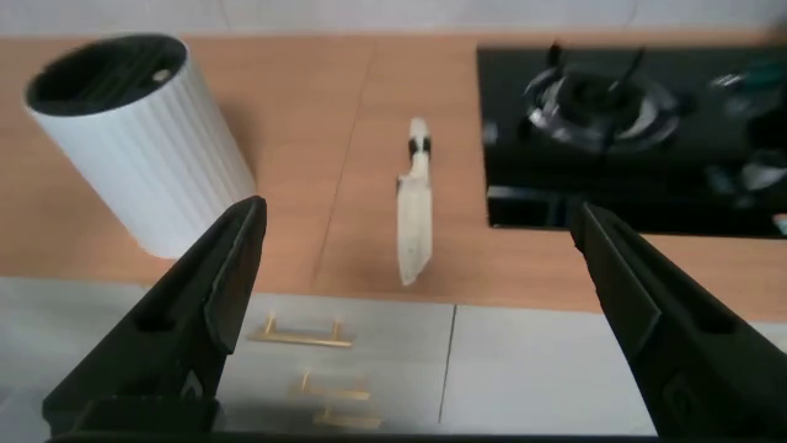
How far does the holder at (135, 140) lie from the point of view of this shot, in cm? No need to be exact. 34 cm, roughly.
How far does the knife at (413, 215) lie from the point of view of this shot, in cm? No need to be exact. 48 cm, roughly.
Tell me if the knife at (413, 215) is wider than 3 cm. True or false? True.
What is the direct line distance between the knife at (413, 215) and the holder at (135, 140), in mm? About 289 mm apart.
